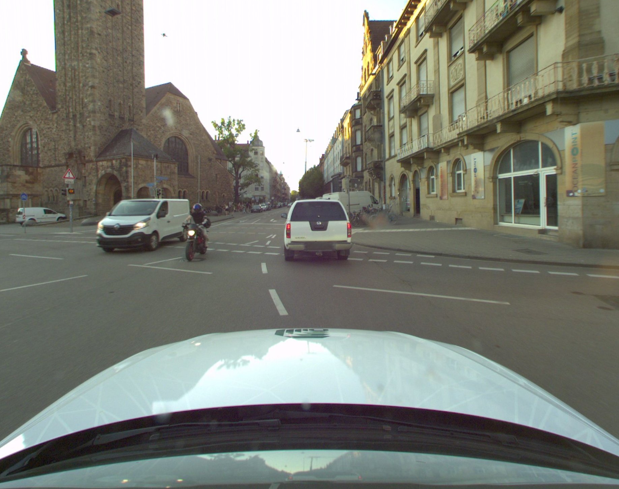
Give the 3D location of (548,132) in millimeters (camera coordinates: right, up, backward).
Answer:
(8188, 3827, -11175)

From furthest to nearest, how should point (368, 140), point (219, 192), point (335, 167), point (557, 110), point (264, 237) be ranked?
point (335, 167), point (219, 192), point (368, 140), point (264, 237), point (557, 110)

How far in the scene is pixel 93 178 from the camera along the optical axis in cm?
3506

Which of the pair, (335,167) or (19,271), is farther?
(335,167)

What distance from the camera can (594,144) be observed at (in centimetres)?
990

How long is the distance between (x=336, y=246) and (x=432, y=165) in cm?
1592

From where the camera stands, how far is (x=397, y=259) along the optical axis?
9423mm

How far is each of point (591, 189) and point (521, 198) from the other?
14.7 feet

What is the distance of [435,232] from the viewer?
1549 centimetres

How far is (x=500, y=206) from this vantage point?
14.8m

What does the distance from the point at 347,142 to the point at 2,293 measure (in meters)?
52.4

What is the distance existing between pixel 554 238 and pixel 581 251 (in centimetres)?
188

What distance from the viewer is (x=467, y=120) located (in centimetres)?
1521

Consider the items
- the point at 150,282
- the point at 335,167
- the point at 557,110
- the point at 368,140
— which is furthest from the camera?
the point at 335,167

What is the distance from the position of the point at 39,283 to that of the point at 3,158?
5148 cm

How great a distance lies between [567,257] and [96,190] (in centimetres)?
4094

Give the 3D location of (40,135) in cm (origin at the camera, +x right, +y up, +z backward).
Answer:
(-3347, 1328, -3811)

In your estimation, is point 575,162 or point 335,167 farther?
point 335,167

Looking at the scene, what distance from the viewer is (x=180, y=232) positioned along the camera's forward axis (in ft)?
47.4

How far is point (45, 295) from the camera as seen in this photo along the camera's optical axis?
5.96 meters

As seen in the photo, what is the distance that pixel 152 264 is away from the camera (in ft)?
29.2

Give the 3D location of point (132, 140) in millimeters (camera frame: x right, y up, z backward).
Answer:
(-20137, 11690, -35424)

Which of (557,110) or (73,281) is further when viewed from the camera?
(557,110)
